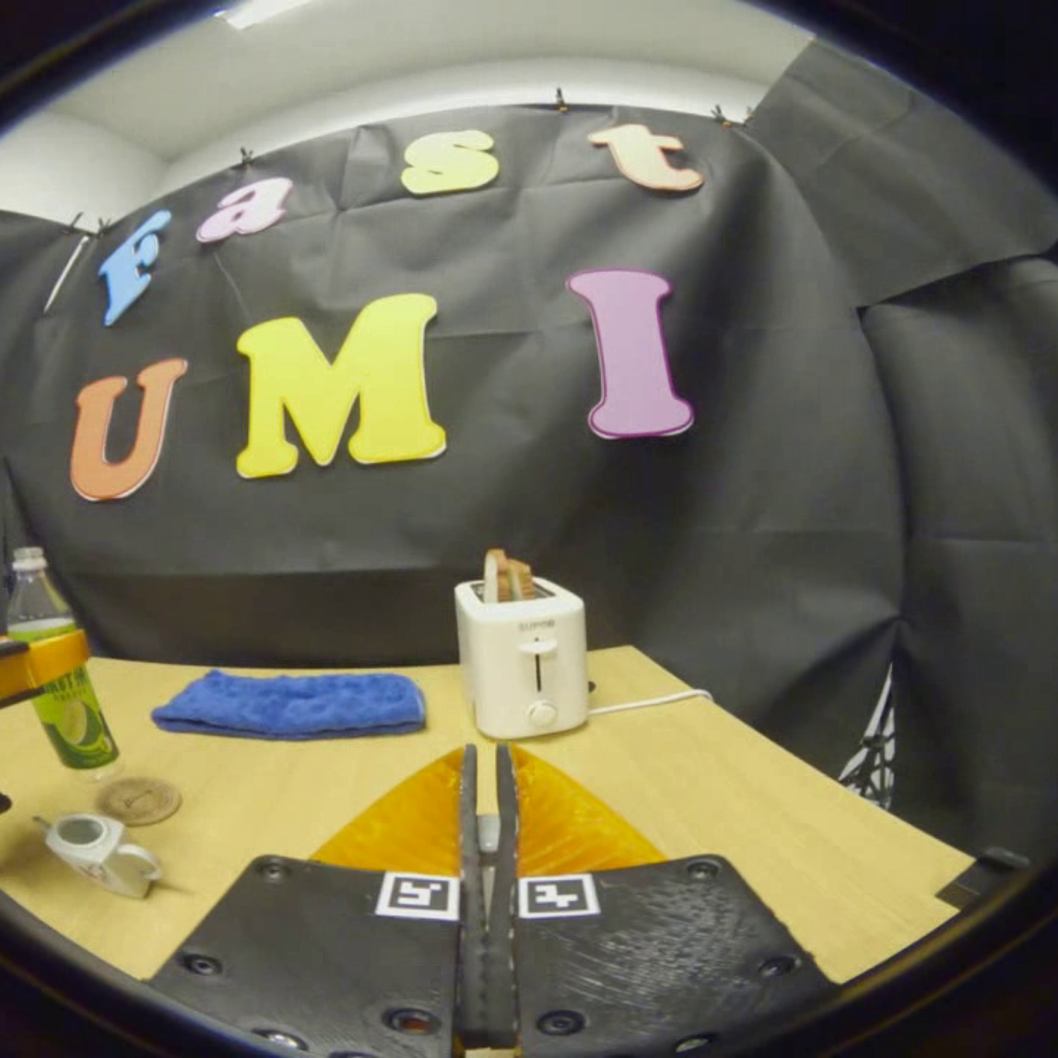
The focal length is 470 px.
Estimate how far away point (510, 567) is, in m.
0.535
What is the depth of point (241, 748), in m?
0.425
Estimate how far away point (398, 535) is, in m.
0.672
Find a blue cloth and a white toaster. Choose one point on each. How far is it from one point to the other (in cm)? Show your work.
Blue cloth: at (366, 703), depth ≈ 51.3 cm
White toaster: at (523, 634), depth ≈ 43.4 cm
Difference across the image ≈ 21.4 cm
Depth difference = 51.3 − 43.4 = 7.9 cm
Straight-line distance = √(difference across the image² + depth difference²) = √(21.4² + 7.9²) = 22.8 cm
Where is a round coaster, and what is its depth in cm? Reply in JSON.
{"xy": [138, 798], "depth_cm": 28.0}
